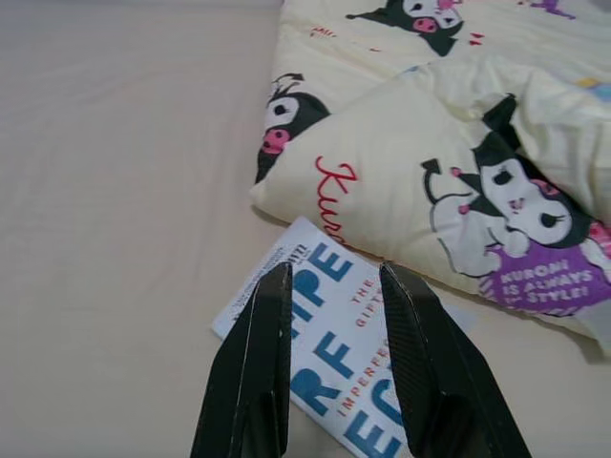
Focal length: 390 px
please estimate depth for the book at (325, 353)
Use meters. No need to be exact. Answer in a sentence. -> The picture puts the book at (325, 353) at a depth of 0.36 m.
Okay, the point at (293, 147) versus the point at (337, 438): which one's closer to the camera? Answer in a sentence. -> The point at (293, 147) and the point at (337, 438) differ in depth, and the closer of them is the point at (337, 438).
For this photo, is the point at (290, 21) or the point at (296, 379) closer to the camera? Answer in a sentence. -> Comparing how far the point at (290, 21) and the point at (296, 379) are from the camera, the nearer is the point at (296, 379).
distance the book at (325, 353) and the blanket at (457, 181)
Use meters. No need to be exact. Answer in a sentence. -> Between the book at (325, 353) and the blanket at (457, 181), the distance is 0.22 m.
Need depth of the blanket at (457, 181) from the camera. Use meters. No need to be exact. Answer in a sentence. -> The z-distance from the camera to the blanket at (457, 181) is 0.40 m.
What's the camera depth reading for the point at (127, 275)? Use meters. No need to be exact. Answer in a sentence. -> Along the camera's viewing axis, the point at (127, 275) is 0.44 m out.
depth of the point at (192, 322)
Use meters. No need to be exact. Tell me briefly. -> The depth at the point at (192, 322) is 0.40 m.
